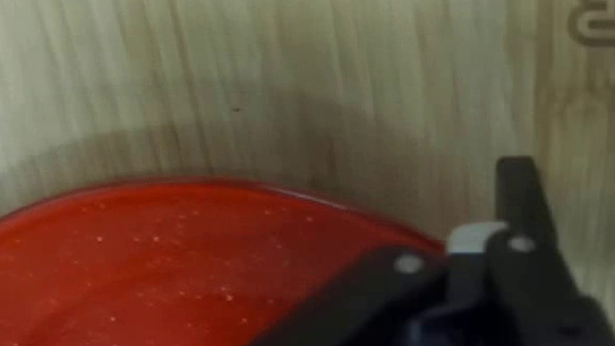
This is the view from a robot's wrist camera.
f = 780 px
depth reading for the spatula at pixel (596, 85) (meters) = 0.144
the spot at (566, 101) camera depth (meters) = 0.147
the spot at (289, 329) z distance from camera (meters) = 0.107
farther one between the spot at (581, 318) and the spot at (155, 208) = spot at (155, 208)
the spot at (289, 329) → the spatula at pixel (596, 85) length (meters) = 0.078
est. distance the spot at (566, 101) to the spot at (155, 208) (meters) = 0.126
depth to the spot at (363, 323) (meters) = 0.106
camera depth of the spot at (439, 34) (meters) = 0.214
